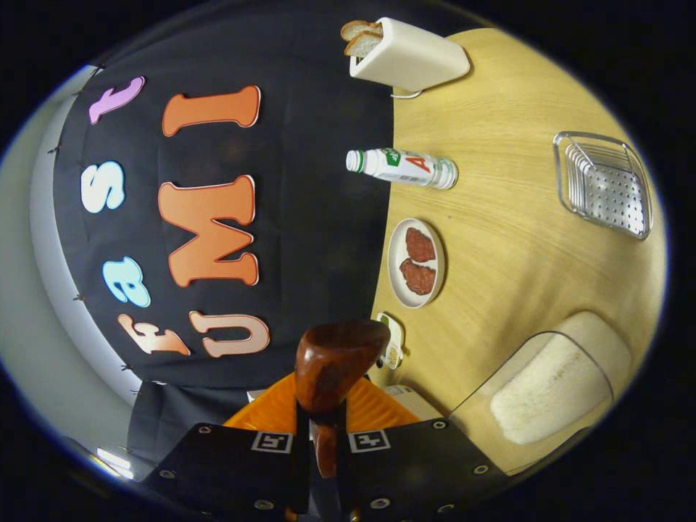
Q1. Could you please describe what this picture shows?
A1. A fisheye view from a gripper shows a light wooden table with a toaster, a bottle, a plate of food and a metal basket, beside a black backdrop decorated with colourful letters.

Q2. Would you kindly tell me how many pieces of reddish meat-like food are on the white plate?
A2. There are two pieces on the plate.

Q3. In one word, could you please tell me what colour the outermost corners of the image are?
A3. Black

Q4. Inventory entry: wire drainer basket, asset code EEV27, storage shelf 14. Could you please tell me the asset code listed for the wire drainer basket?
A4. The asset code listed is EEV27.

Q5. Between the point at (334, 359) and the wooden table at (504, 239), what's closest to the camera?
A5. the point at (334, 359)

